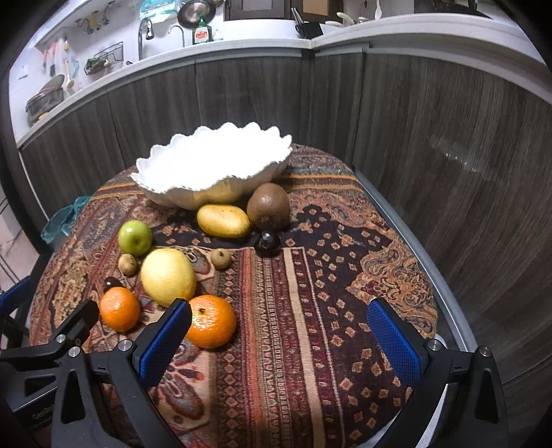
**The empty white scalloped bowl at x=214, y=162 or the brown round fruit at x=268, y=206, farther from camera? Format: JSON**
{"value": "empty white scalloped bowl"}

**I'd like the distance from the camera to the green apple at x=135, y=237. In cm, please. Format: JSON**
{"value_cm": 22.1}

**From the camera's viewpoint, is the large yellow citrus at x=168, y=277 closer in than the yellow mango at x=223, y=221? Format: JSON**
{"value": true}

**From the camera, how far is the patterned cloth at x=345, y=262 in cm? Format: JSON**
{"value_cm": 23.5}

